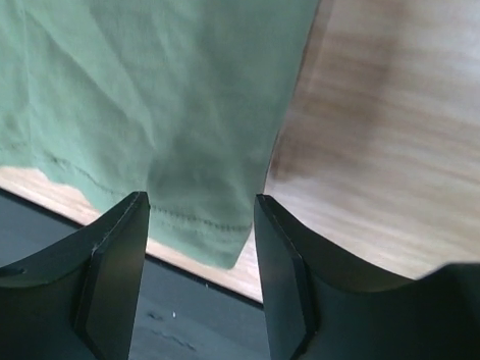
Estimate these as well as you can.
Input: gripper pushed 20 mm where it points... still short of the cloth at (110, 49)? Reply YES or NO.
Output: YES
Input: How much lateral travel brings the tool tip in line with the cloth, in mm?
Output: 32 mm left
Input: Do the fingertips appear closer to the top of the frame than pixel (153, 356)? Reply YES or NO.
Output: YES
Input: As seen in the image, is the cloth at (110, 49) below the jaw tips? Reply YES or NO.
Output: NO
